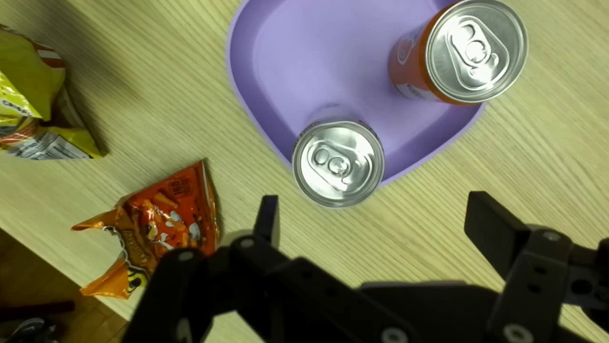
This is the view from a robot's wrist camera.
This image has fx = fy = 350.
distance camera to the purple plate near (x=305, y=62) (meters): 0.296
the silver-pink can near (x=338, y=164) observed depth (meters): 0.190
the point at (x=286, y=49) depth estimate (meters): 0.294
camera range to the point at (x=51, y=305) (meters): 1.197
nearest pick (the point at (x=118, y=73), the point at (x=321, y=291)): point at (x=321, y=291)
